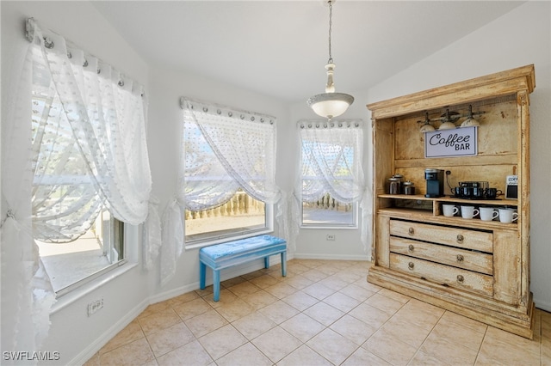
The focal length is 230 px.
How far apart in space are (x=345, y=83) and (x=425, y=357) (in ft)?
10.1

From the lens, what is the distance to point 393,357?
1673 millimetres

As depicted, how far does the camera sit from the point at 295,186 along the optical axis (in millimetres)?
3611

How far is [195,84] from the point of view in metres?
2.73

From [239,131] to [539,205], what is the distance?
3.27 m

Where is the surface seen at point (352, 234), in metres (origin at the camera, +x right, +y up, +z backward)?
(1.19, -0.81, -3.61)

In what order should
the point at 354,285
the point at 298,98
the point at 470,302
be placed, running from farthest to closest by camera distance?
the point at 298,98
the point at 354,285
the point at 470,302

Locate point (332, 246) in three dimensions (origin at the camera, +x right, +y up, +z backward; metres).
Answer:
(0.90, -0.99, -3.65)

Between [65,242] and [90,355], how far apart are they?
34.3 inches

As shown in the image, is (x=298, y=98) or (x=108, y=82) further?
(x=298, y=98)

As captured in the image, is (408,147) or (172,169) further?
(408,147)

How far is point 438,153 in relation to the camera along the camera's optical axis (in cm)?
276

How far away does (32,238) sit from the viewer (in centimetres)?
122

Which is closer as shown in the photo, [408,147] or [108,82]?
[108,82]

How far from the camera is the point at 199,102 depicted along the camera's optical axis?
270 cm

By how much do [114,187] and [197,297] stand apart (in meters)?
1.51

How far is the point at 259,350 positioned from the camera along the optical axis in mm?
1764

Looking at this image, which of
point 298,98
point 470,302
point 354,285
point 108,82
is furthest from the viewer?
point 298,98

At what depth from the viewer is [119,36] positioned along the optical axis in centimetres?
199

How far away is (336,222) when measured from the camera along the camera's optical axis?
3.69m

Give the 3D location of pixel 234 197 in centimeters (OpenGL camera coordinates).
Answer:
(-56, -20, -321)

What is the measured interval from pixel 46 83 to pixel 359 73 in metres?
3.03

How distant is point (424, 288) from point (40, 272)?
10.3ft
